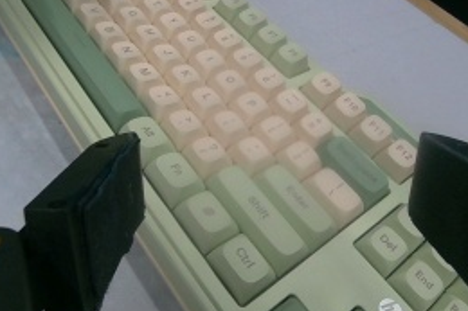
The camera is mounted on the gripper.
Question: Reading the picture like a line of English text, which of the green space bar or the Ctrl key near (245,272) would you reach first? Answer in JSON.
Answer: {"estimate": "the green space bar"}

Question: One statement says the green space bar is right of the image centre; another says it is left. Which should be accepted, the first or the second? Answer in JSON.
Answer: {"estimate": "the second"}

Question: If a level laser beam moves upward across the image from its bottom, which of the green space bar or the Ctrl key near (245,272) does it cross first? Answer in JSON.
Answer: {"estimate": "the Ctrl key"}

